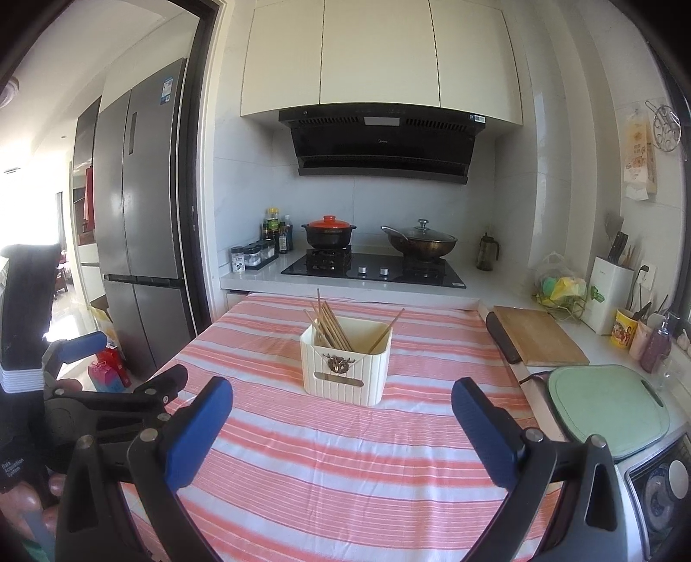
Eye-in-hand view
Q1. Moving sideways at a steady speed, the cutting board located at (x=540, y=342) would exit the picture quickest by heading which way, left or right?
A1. Right.

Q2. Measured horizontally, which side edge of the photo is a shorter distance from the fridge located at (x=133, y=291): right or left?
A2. Left.

